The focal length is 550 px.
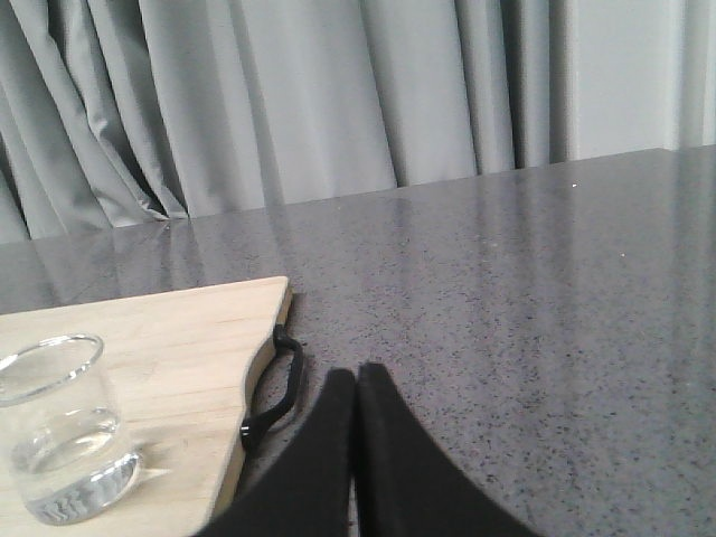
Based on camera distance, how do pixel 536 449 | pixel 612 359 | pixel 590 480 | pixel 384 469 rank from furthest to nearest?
pixel 612 359, pixel 536 449, pixel 590 480, pixel 384 469

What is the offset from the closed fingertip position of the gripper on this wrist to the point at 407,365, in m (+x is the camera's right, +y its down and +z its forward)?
(0.027, 0.033, 0.212)

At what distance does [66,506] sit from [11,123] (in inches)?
26.24

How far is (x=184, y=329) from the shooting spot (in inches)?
15.08

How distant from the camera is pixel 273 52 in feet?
2.41

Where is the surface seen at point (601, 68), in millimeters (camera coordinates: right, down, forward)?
(297, -234, 687)

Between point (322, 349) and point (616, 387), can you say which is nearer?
point (616, 387)

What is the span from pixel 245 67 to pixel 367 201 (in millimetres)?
249

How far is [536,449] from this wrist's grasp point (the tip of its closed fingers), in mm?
161

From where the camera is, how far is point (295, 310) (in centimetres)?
43.1

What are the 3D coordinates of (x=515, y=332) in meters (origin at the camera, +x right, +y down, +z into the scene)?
(0.096, 0.048, 0.346)

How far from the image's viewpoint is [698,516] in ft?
0.67

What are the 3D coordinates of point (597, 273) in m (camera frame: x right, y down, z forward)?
(0.176, 0.013, 0.412)

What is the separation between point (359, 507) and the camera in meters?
0.10

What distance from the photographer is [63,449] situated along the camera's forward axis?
0.21m

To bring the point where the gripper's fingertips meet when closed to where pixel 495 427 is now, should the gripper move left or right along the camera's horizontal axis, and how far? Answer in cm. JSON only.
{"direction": "right", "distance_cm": 6.3}

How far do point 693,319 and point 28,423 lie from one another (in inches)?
13.66

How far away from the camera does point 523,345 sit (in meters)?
0.33

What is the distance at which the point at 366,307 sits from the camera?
1.363 feet

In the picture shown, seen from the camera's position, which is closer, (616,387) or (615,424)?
(615,424)

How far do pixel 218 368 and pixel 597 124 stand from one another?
2.016ft

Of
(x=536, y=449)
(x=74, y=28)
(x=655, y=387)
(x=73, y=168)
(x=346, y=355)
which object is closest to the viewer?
(x=536, y=449)

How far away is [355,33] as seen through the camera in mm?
702

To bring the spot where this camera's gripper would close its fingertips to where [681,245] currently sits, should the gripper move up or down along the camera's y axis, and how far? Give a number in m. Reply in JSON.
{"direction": "up", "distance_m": 0.041}

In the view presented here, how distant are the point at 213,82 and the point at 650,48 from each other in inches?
21.88

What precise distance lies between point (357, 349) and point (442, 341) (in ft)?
0.18

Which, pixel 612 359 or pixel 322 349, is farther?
pixel 322 349
